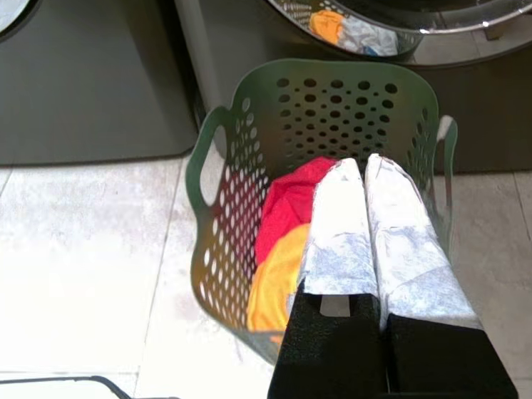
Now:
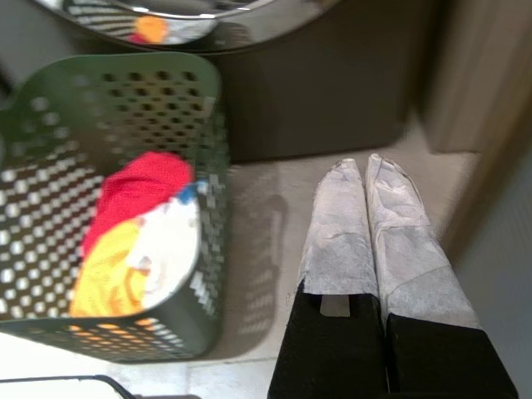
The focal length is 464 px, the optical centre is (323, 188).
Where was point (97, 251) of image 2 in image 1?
[275, 254]
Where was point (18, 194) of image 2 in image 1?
[230, 194]
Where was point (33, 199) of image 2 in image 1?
[236, 199]
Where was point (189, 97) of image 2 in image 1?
[380, 108]
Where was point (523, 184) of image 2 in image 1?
out of view
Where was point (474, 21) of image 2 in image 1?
out of view
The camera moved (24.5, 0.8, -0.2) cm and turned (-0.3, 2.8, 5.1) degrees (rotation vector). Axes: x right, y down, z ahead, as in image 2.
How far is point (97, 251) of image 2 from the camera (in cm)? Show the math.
In image 1: (275, 254)
Lens distortion: small
With the camera's turn undone = (275, 254) rotated by (0.3, -2.8, -5.1) degrees = (258, 257)
Disparity in x = 258 - 97 = 161 px
Pixels from centre = 258 - 323 = -65 px
Depth = (focal length · move right - pixels from centre · move ahead) / disparity = (464 · 24.5 - (-65) · (-0.2)) / 161 = (11368 - 13) / 161 = 11355 / 161 = 70.5 cm
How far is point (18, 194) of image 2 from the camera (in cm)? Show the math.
In image 1: (230, 194)
Lens distortion: small
With the camera's turn undone = (230, 194) rotated by (0.3, -2.8, -5.1) degrees = (207, 201)
Disparity in x = 207 - 18 = 189 px
Pixels from centre = 207 - 323 = -116 px
Depth = (focal length · move right - pixels from centre · move ahead) / disparity = (464 · 24.5 - (-116) · (-0.2)) / 189 = (11368 - 23.2) / 189 = 11344.8 / 189 = 60.0 cm
